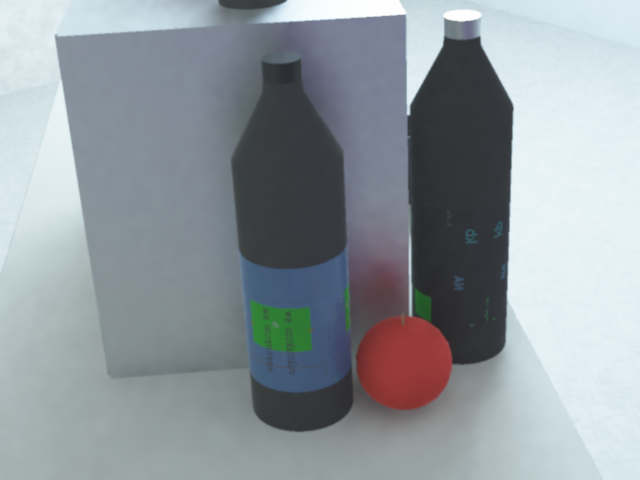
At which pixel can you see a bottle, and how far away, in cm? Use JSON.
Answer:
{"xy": [461, 194], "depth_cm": 93.5}

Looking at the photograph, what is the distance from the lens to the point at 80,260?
1.232 m

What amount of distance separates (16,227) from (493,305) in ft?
2.002

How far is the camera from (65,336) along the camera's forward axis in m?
1.088

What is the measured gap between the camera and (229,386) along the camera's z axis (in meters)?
0.998

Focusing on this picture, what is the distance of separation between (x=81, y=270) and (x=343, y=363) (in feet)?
1.327

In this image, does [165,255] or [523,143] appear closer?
[165,255]

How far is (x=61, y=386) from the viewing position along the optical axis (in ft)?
3.315

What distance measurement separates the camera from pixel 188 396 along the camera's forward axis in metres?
0.987

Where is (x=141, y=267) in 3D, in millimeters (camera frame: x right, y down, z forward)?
(-155, 24, 969)

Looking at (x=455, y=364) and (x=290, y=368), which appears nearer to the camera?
(x=290, y=368)

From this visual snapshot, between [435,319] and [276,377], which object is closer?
[276,377]

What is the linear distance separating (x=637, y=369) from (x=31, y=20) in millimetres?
2938

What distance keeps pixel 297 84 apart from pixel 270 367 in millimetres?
236

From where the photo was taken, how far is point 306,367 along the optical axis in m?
0.904

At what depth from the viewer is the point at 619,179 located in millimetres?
3492

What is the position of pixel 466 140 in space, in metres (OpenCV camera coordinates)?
(0.120, -0.082, 0.913)

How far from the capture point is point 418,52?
4754 millimetres
